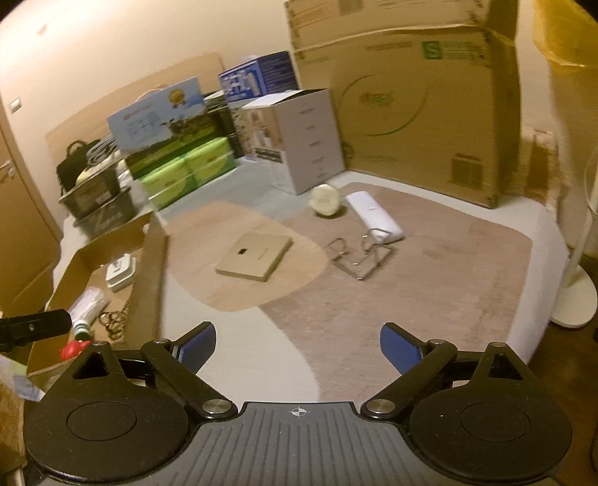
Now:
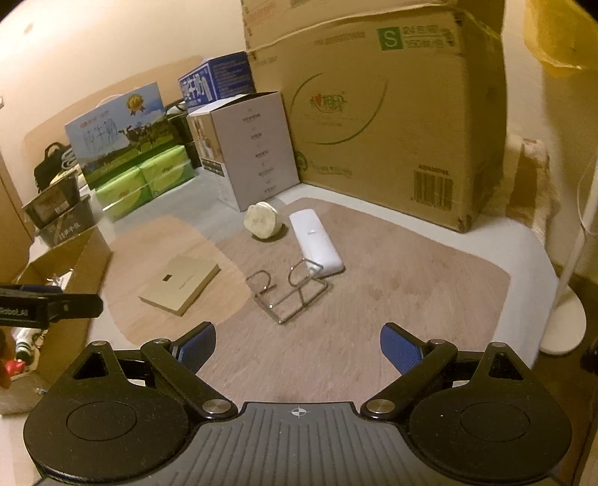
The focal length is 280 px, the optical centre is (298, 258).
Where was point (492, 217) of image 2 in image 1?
[513, 197]
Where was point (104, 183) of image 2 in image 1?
[149, 173]
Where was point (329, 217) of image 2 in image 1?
[382, 197]
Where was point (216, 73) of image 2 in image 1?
[264, 70]
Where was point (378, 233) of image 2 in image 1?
[425, 210]
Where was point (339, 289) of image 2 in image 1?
[402, 252]
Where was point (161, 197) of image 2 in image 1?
[207, 186]
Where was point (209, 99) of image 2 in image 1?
[256, 94]
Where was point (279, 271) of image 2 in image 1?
[349, 240]
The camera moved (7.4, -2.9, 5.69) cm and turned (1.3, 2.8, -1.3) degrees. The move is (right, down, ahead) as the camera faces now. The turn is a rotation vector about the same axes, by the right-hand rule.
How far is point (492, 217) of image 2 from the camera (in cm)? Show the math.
Same point in image 1: (513, 197)
Lens distortion: too large to triangulate
Estimated depth ≈ 31.9 cm
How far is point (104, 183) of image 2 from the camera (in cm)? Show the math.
Same point in image 1: (149, 173)
Lens distortion: too large to triangulate
Estimated depth ≈ 57.7 cm
